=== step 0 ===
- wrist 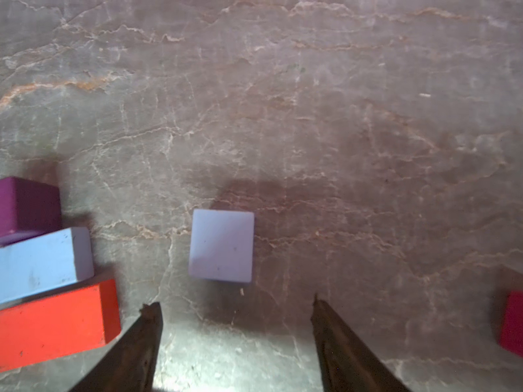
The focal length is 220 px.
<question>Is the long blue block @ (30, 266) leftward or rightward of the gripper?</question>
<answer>left</answer>
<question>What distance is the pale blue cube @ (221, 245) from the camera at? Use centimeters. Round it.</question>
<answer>about 10 cm</answer>
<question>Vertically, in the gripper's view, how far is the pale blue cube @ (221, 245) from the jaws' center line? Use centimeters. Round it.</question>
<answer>up 2 cm</answer>
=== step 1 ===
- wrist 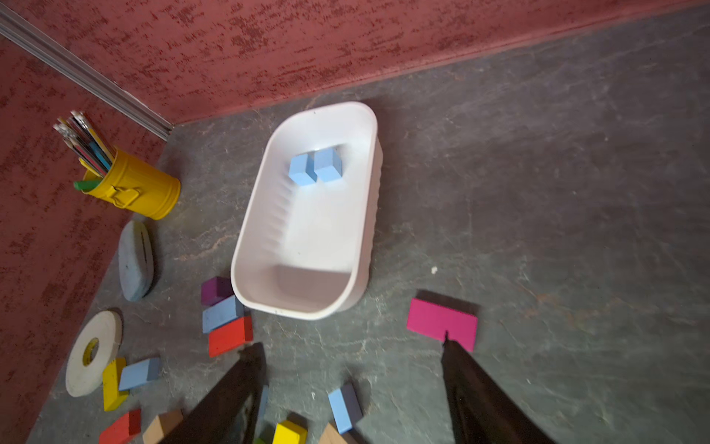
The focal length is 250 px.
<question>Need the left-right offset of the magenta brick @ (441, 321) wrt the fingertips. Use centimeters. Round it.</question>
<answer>right 8 cm</answer>
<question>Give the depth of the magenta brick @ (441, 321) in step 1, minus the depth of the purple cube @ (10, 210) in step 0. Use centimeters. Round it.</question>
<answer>12 cm</answer>
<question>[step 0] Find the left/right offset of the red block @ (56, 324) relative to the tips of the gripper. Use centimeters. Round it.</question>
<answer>left 10 cm</answer>
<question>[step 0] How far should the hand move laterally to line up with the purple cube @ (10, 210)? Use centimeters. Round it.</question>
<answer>left 12 cm</answer>
